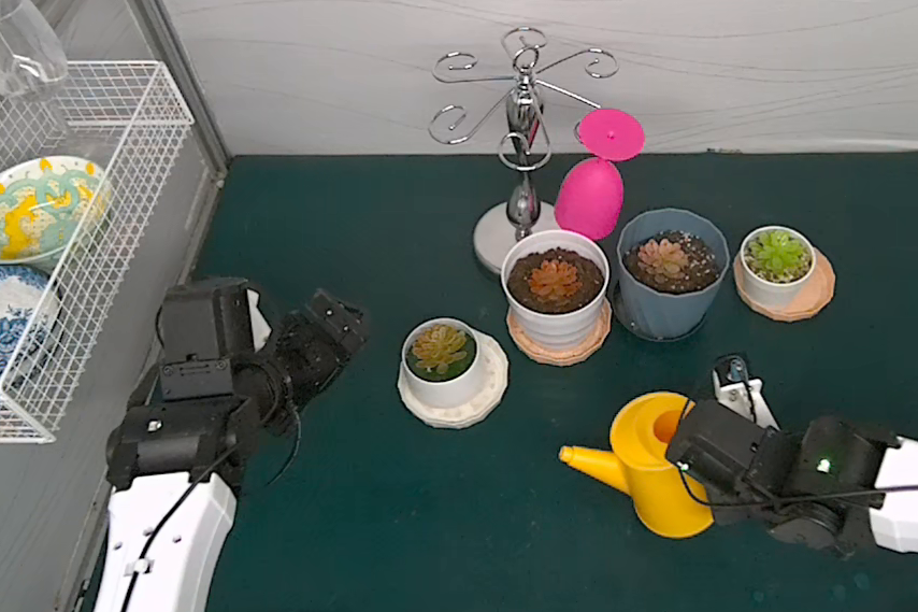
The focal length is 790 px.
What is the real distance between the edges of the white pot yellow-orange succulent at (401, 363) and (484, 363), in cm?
9.8
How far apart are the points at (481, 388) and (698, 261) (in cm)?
31.7
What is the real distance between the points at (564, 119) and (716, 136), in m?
0.425
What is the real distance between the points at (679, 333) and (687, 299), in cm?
8.5
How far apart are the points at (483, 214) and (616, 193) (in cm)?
25.1
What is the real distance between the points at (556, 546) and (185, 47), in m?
0.832
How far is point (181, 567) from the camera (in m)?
0.462
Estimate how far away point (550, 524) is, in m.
0.879
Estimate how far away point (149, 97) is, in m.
0.742
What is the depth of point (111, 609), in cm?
44.1
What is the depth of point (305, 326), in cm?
68.2
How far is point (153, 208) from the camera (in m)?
0.744
